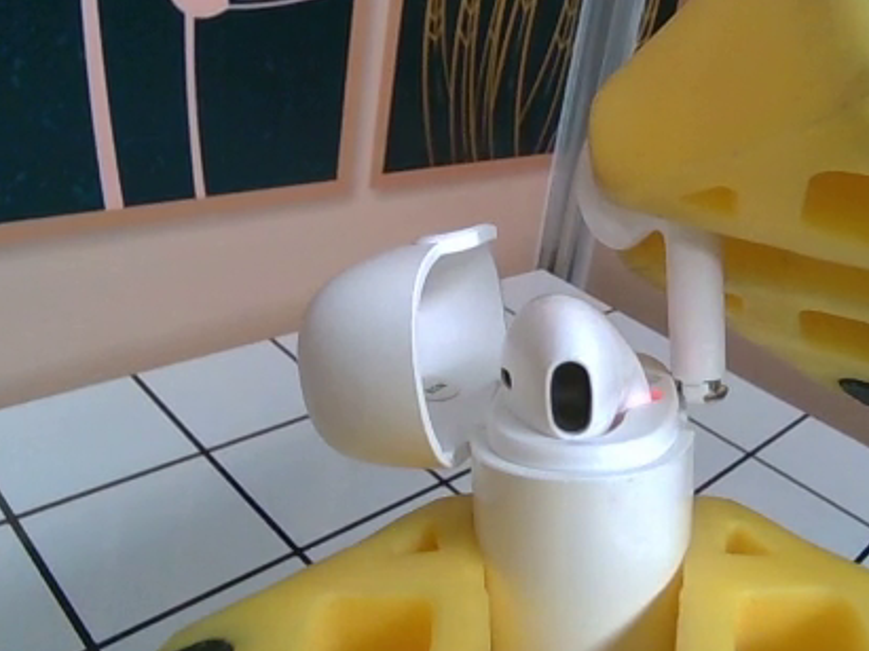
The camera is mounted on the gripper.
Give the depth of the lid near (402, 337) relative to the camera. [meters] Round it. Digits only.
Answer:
0.08
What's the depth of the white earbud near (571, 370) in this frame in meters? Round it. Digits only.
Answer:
0.07
